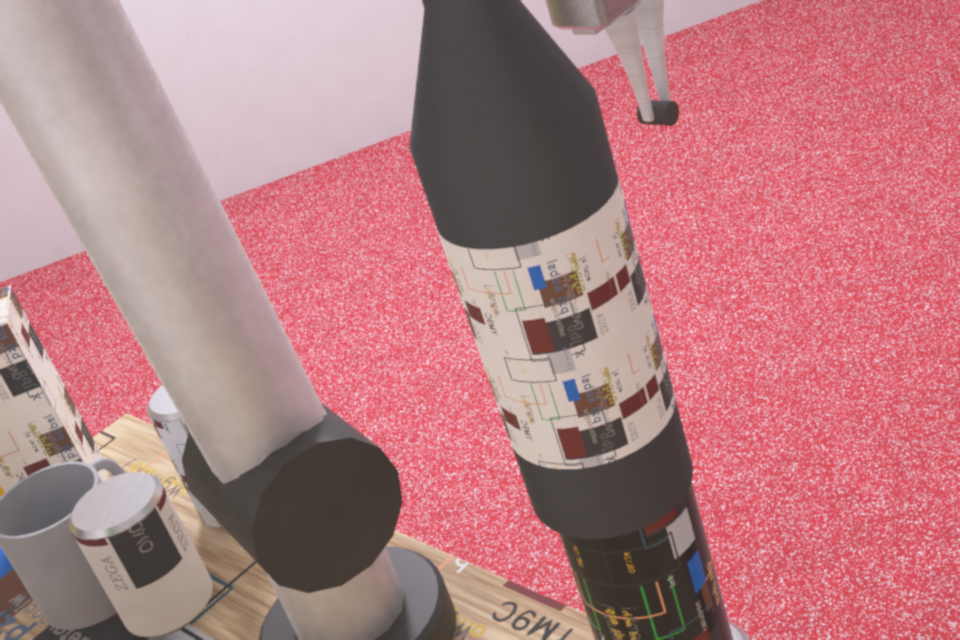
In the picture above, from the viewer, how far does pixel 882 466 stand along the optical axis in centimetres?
220.2

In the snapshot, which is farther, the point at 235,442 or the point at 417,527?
the point at 417,527

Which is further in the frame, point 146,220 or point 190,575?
point 190,575

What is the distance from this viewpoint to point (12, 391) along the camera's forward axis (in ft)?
3.76

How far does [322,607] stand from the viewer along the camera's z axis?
90.5 centimetres

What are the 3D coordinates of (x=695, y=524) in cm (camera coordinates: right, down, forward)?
(9.9, 9.4, 62.6)

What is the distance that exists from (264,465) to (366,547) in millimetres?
92

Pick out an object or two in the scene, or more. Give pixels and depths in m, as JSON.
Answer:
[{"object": "cap", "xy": [662, 113], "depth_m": 0.965}, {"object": "box", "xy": [34, 404], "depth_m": 1.155}]

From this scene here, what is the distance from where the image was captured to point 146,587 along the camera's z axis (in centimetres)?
102.2

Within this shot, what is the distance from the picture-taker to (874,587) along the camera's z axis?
6.536 feet

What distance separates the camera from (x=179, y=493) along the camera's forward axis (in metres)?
1.21

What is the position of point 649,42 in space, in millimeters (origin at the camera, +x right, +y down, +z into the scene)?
(119, -194, 958)

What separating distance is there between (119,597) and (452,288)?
2094 millimetres

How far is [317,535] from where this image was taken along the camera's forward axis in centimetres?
85.5

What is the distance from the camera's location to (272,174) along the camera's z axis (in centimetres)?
391.0

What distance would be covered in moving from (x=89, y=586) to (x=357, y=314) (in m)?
2.06

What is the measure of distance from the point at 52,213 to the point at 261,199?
581 mm

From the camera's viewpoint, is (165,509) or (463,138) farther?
(165,509)
